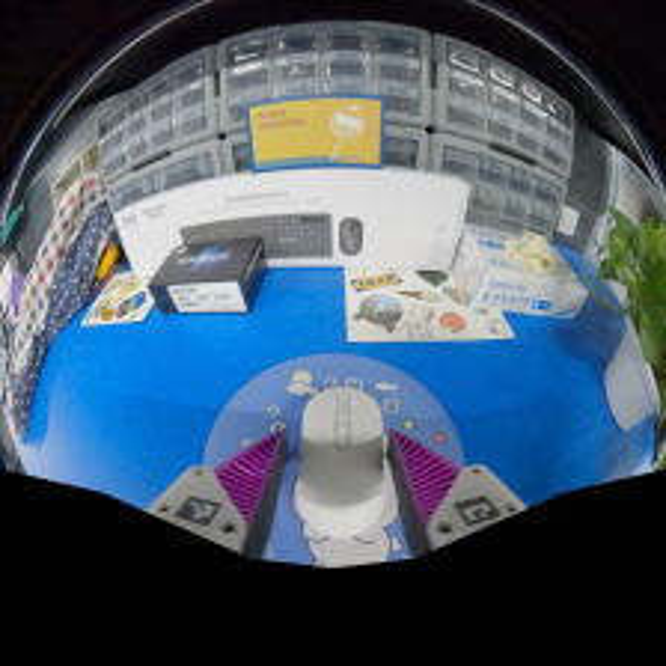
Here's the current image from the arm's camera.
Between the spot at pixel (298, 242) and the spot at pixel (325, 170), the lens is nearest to the spot at pixel (325, 170).
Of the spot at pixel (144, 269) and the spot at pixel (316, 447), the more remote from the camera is the spot at pixel (144, 269).
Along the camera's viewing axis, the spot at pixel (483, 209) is 32.6 cm out.
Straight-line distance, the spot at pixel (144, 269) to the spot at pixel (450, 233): 48.6 cm.
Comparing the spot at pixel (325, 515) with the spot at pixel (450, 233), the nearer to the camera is the spot at pixel (325, 515).
